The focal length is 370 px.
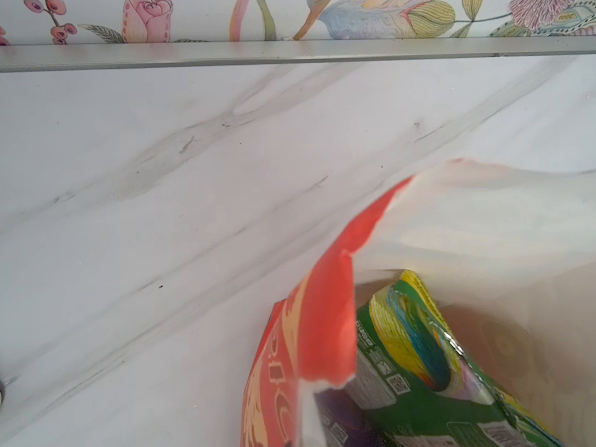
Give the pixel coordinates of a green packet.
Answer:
[443,389]

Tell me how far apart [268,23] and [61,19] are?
0.634ft

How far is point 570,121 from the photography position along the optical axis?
425 millimetres

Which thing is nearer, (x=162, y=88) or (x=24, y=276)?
(x=24, y=276)

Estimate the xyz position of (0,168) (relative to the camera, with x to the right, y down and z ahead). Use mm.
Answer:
(-251, -42, 325)

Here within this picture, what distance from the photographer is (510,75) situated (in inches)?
17.06

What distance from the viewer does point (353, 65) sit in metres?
0.41

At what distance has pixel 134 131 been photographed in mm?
351

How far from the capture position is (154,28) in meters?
0.39

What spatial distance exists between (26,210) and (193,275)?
0.15m

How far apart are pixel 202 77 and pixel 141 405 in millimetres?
283

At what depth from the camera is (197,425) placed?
0.28 metres

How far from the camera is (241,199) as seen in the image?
0.34 meters

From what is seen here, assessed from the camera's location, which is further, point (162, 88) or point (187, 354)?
point (162, 88)

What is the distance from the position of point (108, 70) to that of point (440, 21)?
36.1 centimetres

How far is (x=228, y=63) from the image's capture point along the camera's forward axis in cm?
39.5

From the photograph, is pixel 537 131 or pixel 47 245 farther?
pixel 537 131

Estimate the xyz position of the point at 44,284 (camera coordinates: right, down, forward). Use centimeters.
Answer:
(-20.1, 4.7, 29.8)
